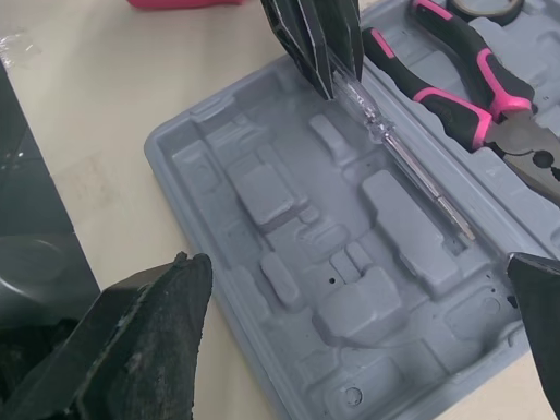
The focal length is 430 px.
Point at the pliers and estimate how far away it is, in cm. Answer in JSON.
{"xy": [531, 150], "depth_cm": 19.9}
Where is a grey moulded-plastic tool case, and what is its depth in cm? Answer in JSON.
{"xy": [368, 316], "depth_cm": 17.9}
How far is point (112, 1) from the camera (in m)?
0.328
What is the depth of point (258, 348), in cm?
17.9
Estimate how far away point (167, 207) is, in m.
0.234
